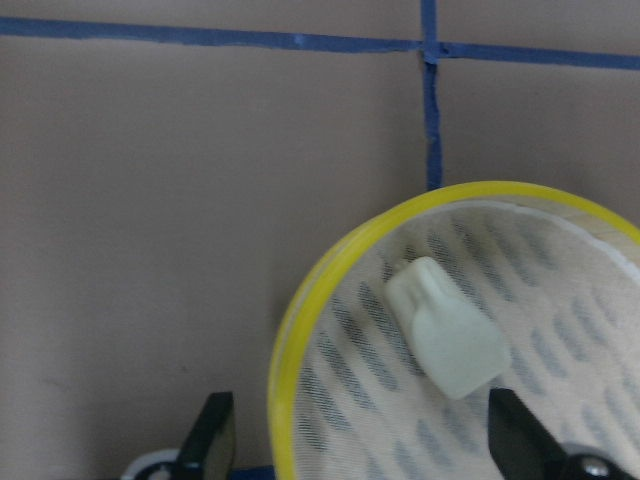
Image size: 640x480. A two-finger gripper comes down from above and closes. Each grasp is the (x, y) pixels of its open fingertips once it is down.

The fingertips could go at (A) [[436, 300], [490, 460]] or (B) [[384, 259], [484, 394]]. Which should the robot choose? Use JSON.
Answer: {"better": "B", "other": "finger_hits_object"}

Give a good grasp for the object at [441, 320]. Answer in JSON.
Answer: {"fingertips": [[389, 361], [484, 288]]}

